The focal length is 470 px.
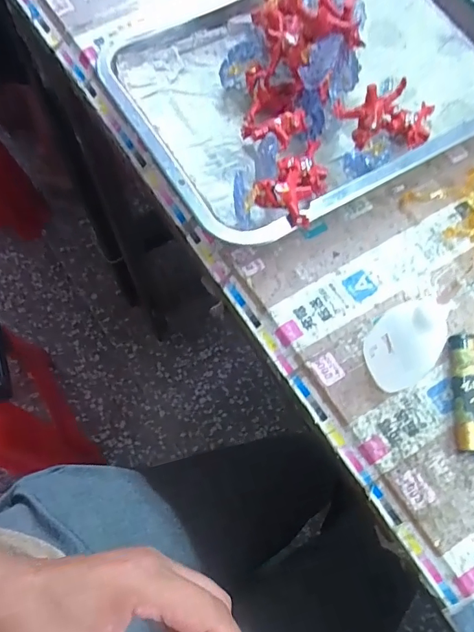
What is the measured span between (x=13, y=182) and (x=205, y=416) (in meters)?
0.792

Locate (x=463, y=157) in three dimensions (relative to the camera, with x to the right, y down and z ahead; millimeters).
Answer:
(175, -115, 392)

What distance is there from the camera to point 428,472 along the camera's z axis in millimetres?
277

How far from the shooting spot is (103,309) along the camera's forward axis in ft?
3.783

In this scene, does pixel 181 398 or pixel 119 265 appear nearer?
pixel 181 398

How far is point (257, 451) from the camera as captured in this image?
54.5 centimetres

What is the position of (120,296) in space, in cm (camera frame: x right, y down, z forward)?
(-27.7, -3.1, 116.6)

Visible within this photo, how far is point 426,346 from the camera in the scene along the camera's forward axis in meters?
0.261

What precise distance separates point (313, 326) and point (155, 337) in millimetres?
822

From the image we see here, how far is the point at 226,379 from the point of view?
3.434ft

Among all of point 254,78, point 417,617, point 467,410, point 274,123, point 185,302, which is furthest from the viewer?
point 185,302

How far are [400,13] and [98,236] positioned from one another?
0.902 metres

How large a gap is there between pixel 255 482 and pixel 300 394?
27.3 cm

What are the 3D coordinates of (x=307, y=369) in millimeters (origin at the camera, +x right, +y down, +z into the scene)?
(47, 38, 309)

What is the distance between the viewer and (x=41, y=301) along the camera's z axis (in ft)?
3.765

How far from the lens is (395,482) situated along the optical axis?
274mm

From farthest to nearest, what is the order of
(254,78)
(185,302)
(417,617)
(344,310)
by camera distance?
(185,302), (417,617), (254,78), (344,310)

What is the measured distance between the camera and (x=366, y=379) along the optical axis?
306 mm

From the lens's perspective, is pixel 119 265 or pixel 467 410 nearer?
pixel 467 410

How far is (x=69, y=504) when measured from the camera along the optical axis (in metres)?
0.417

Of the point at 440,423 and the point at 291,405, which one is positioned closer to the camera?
the point at 440,423

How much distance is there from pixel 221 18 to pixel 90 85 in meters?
0.117

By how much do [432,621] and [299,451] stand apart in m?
0.580
